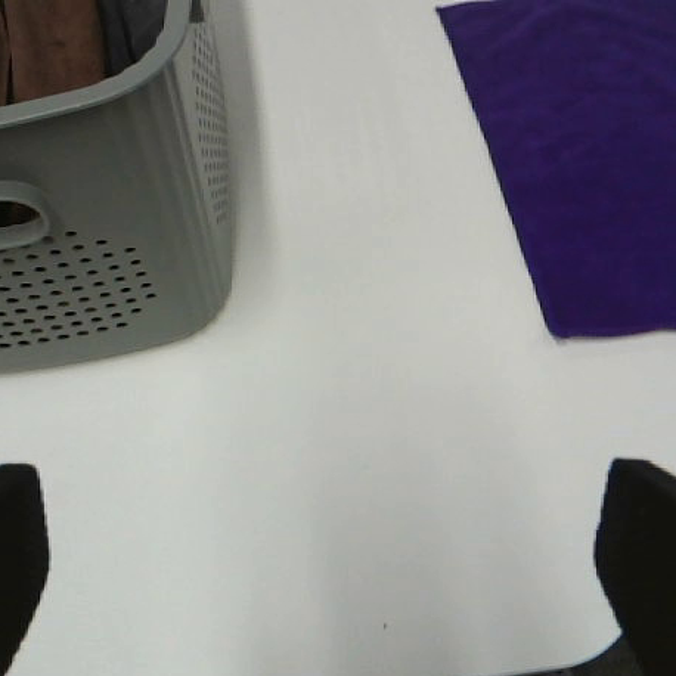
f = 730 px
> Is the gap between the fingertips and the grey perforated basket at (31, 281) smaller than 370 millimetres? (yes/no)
Yes.
